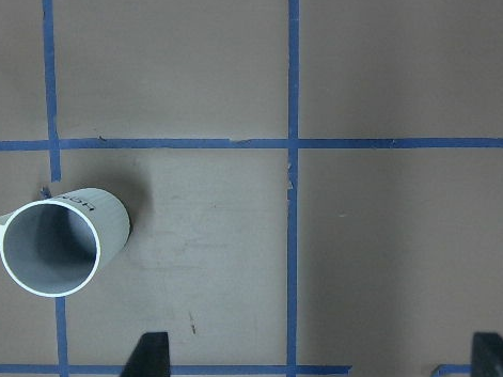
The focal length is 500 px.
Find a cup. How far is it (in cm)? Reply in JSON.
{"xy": [56, 240], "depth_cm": 49.8}
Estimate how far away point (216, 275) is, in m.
0.513
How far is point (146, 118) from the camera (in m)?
0.498
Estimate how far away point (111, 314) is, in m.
0.519
